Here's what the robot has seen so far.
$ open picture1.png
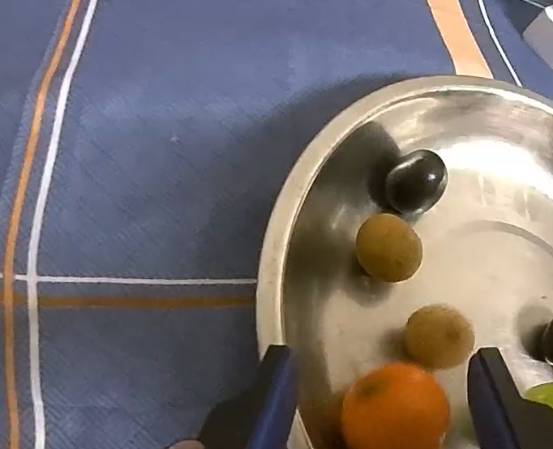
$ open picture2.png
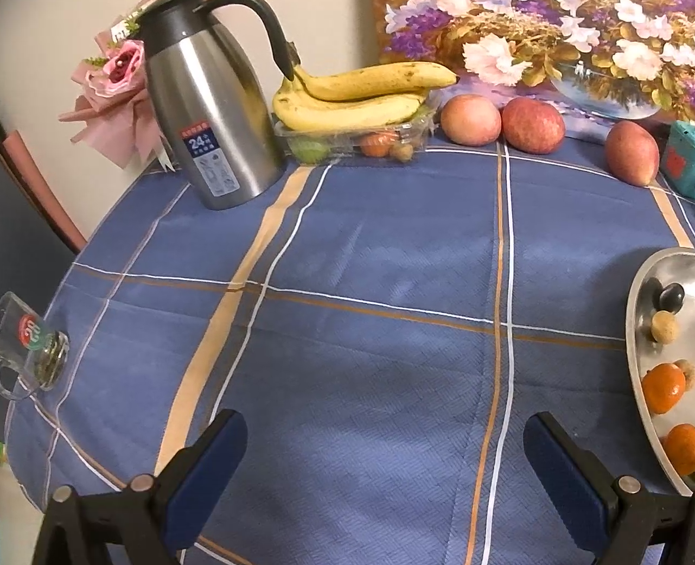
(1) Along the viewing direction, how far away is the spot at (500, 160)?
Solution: about 326 mm
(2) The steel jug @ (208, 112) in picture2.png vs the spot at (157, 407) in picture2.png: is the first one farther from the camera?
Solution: yes
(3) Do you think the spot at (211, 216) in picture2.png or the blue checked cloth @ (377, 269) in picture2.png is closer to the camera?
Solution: the blue checked cloth @ (377, 269) in picture2.png
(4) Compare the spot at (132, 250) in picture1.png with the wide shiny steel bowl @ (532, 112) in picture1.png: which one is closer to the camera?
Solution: the spot at (132, 250) in picture1.png
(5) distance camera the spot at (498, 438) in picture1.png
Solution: about 84 mm
